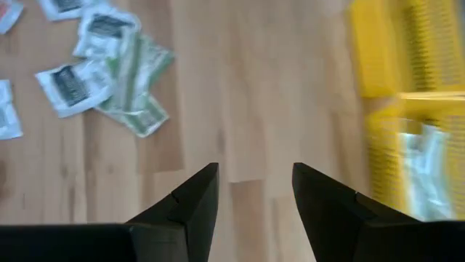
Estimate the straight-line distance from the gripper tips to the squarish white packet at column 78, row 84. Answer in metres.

roughly 0.198 metres

